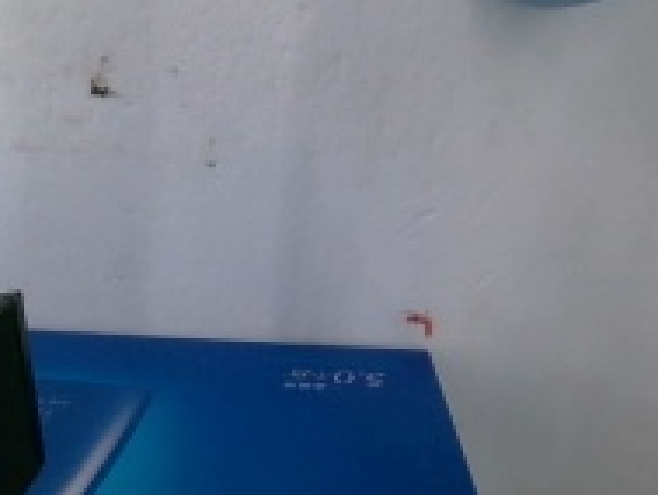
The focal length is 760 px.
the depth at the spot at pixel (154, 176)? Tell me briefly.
Seen from the camera, the spot at pixel (154, 176) lies at a depth of 26 cm.
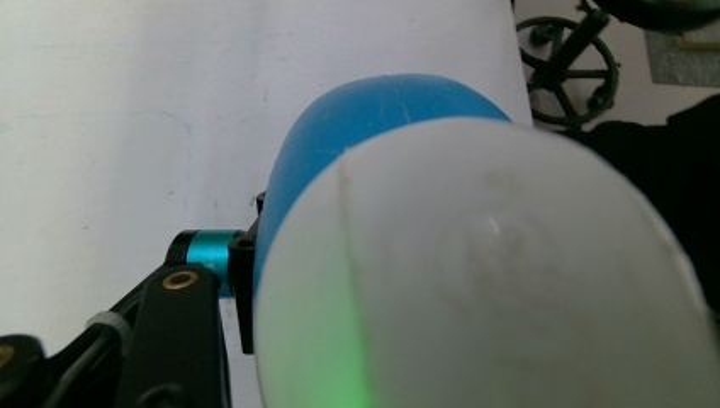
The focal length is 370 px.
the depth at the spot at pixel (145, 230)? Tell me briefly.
Seen from the camera, the spot at pixel (145, 230) lies at a depth of 30 cm.
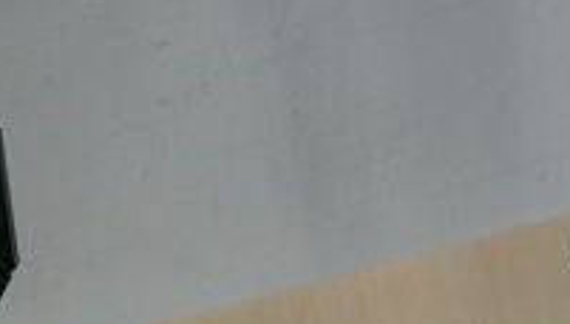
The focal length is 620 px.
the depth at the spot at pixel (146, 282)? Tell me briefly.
Seen from the camera, the spot at pixel (146, 282) lies at a depth of 32 cm.
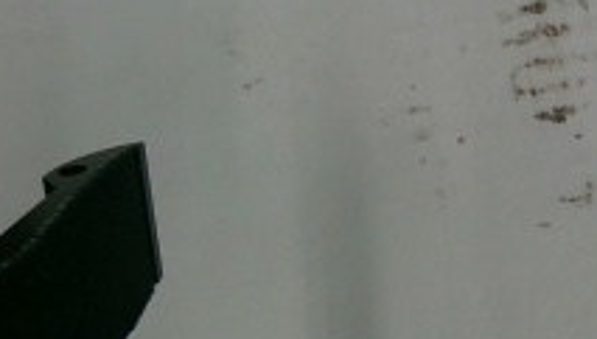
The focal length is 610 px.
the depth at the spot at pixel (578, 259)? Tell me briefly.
Seen from the camera, the spot at pixel (578, 259) lies at a depth of 22 cm.
